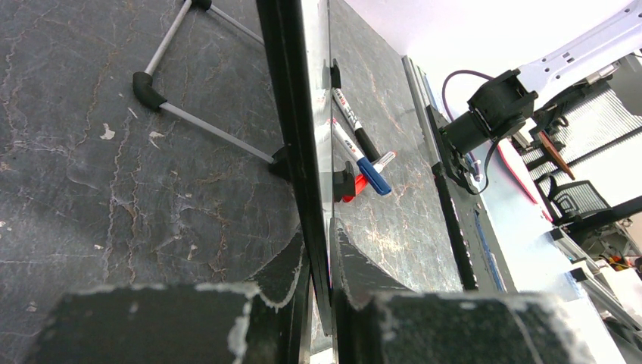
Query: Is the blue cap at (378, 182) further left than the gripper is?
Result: nope
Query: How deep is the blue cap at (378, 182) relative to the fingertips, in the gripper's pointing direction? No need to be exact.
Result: 12 centimetres
